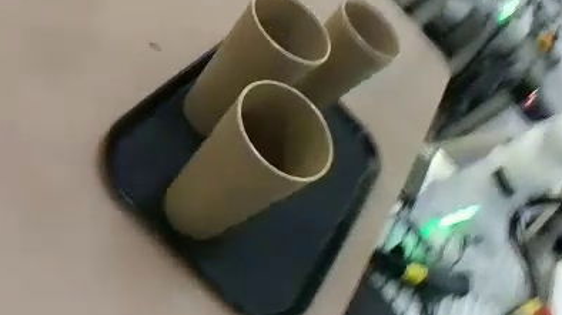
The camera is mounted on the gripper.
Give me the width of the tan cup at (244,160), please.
about 0.071 m

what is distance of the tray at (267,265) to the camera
about 0.521 m

